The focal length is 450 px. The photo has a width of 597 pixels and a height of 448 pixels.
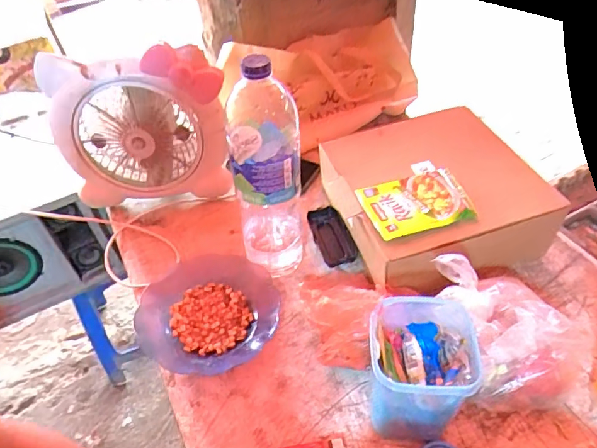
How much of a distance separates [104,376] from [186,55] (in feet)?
4.026

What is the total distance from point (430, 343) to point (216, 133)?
459 mm

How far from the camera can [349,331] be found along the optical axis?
20.07 inches

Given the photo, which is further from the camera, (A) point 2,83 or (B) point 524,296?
(A) point 2,83

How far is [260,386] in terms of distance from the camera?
55.9cm

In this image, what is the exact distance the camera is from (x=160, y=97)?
26.45 inches

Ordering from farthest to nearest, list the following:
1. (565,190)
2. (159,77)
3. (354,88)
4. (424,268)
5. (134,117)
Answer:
(354,88)
(565,190)
(134,117)
(159,77)
(424,268)

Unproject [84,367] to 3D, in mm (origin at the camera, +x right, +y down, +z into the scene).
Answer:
(-716, 480, 1517)

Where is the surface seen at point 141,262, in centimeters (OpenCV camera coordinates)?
(-24.8, 6.0, 71.5)

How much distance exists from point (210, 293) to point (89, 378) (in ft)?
3.651

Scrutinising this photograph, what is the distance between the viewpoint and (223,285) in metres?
0.648

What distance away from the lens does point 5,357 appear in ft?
5.120

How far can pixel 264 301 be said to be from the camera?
654 millimetres

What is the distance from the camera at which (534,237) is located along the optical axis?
2.031 ft

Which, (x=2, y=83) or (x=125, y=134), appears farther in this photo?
(x=2, y=83)

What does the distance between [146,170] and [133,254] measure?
0.157 meters

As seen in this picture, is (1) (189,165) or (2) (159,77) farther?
(1) (189,165)

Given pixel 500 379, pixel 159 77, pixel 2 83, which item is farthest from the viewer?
pixel 2 83

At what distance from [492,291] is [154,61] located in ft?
1.778

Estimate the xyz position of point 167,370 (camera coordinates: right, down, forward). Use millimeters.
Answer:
(-162, 182, 560)

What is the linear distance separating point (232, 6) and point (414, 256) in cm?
61.5

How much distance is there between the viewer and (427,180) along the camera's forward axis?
2.085 feet

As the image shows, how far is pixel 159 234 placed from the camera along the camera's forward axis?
2.435 feet
